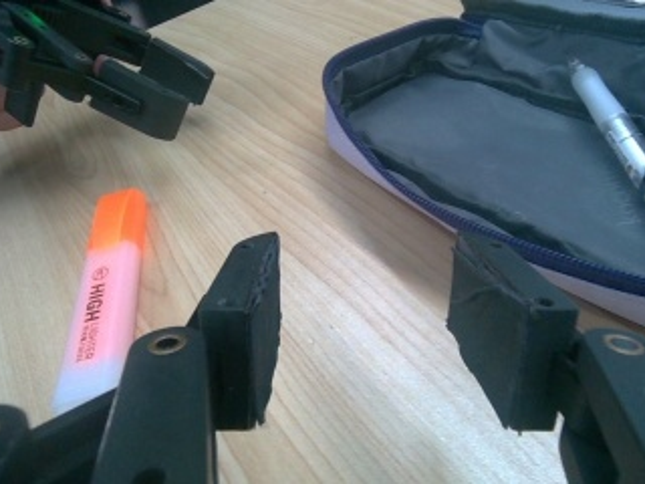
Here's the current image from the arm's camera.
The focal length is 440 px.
Query: Check: the surface at (456,460) nearer than 8 inches to camera? (yes/no)
Result: yes
Query: Check: the surface at (23,156) nearer than 7.4 inches to camera? (yes/no)
Result: no
Query: Check: the surface at (339,440) nearer than 3 inches to camera? (yes/no)
Result: no
